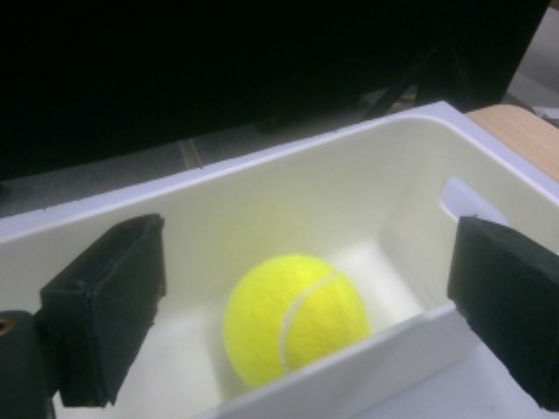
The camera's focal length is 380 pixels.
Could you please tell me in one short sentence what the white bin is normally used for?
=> It is normally used for storing or carrying things.
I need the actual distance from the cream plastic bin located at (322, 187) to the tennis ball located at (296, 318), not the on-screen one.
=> roughly 7 centimeters
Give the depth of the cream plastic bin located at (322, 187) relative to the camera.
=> roughly 20 centimeters
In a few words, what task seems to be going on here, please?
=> Picking up a tennis ball, or placing it in a bin
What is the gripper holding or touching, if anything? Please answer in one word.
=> Nothing
